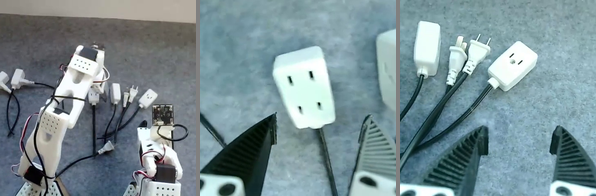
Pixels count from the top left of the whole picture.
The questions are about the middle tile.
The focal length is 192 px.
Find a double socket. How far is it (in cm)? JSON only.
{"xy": [304, 87], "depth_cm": 11.6}
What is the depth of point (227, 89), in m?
0.135
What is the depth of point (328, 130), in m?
0.146
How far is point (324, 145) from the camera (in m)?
0.155
